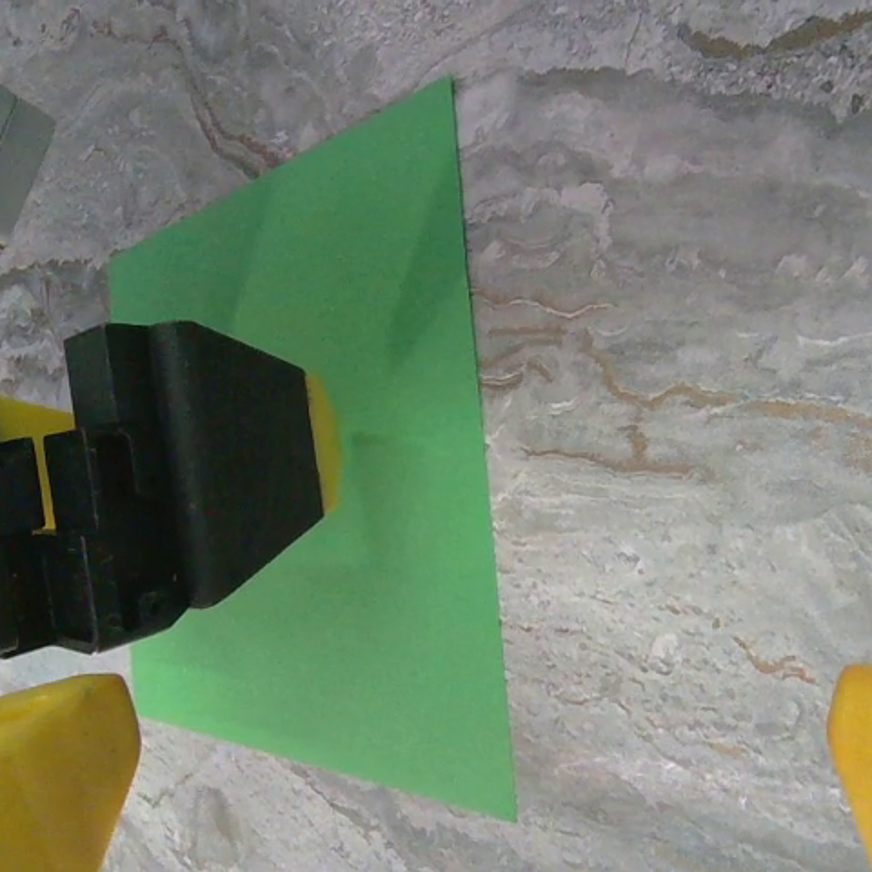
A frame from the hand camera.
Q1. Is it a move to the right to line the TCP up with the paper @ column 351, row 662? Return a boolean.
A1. false

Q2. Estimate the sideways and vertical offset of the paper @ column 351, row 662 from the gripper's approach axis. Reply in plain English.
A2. Aligning the claw with the paper @ column 351, row 662 in the tool frame takes 3.9 cm to the left and 8.3 cm down.

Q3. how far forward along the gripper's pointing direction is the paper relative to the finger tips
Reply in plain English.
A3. The approach-axis offset between the TCP and the paper is 9.7 cm.

